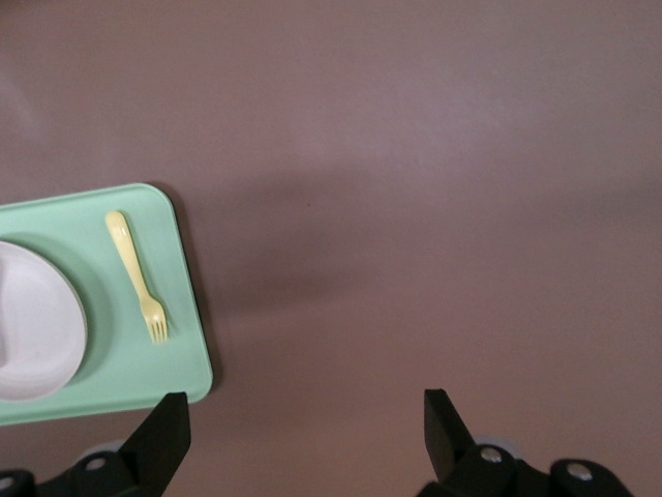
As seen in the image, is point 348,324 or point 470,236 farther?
point 348,324

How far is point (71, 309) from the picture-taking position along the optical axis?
470 millimetres

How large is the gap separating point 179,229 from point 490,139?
350mm

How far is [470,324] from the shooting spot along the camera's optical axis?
457 mm

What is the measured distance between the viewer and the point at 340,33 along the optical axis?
397 mm

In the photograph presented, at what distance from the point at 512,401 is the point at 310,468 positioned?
264 millimetres

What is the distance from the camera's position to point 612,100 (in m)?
0.398

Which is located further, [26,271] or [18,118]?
[26,271]

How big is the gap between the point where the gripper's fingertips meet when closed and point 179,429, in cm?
5.0

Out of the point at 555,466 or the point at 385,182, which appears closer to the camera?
the point at 555,466

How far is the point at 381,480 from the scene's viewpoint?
0.506 metres

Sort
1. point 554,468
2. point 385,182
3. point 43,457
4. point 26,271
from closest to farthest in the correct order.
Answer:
point 554,468 → point 385,182 → point 26,271 → point 43,457

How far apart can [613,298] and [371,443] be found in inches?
12.93

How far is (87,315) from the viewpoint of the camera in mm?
474

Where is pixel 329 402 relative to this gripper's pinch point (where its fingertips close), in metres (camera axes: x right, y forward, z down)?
(0.006, 0.323, 0.125)

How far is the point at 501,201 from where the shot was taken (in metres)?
0.425

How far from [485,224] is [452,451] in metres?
0.354

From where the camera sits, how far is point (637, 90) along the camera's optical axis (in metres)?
0.395

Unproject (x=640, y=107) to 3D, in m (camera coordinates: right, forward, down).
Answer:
(0.308, 0.398, -0.143)

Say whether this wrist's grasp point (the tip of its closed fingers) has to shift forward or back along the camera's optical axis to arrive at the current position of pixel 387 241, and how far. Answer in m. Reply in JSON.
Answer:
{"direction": "forward", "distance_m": 0.277}

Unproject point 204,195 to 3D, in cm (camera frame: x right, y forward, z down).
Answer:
(-14.2, 43.9, -6.0)

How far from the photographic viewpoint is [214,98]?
0.417 meters

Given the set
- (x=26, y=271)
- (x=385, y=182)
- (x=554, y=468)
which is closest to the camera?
(x=554, y=468)

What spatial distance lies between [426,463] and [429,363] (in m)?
0.136

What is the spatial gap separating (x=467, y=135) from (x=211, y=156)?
27.0 cm

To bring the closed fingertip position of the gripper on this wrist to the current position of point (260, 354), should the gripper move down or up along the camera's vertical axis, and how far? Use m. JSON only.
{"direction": "down", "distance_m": 0.065}

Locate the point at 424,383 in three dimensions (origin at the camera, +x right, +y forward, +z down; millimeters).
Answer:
(108, 475, 159)
